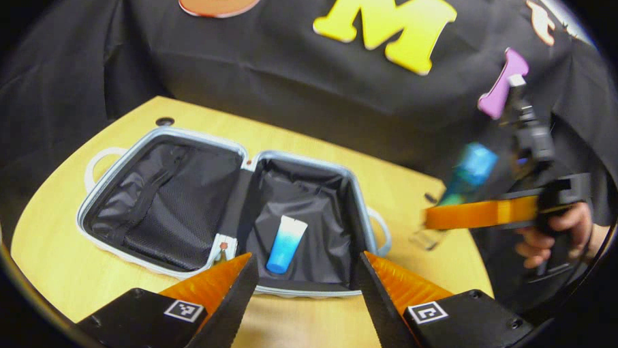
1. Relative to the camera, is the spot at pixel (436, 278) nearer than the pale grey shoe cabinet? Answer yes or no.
I don't see the pale grey shoe cabinet anywhere in the frame.
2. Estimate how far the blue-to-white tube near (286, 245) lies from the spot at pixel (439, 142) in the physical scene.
Just about 24.6 in.
